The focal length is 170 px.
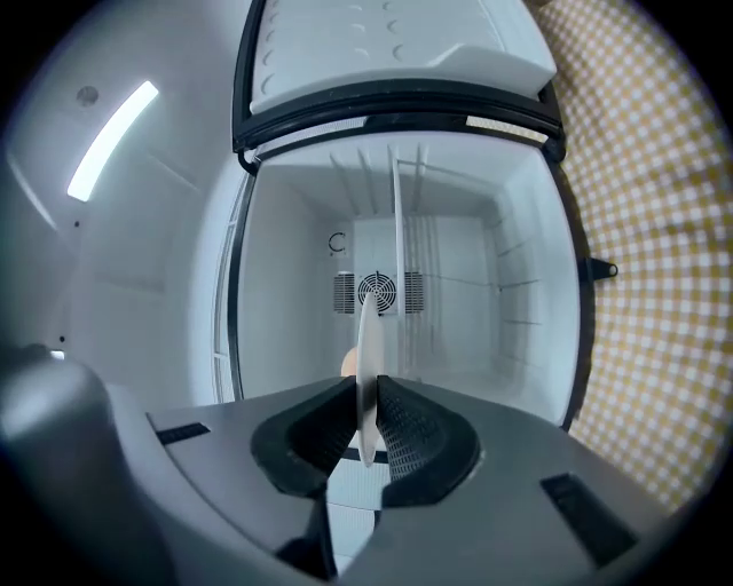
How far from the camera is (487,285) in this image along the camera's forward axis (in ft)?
1.090

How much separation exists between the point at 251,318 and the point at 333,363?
0.223 meters

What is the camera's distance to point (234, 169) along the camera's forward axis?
1.289m

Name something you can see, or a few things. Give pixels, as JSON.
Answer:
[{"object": "egg", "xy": [347, 364]}, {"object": "plate", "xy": [369, 343]}]

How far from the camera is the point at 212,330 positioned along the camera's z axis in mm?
1087

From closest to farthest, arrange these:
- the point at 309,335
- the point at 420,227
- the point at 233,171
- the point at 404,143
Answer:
the point at 404,143 < the point at 309,335 < the point at 420,227 < the point at 233,171

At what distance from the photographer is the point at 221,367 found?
103.4 cm

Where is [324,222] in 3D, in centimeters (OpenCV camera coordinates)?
(-10.0, -16.4, 38.8)

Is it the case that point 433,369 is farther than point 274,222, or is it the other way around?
point 433,369

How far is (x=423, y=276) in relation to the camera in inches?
14.15

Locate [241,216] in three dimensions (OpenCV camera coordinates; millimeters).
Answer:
(-178, -106, 202)

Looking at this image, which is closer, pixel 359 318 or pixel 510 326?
pixel 510 326

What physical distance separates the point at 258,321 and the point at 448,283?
35.6 centimetres

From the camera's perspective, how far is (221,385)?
3.338ft

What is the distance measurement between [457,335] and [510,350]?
109 millimetres

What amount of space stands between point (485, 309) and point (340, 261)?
33.8 centimetres

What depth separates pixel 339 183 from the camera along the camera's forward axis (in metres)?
0.264

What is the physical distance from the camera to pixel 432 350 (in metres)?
0.345
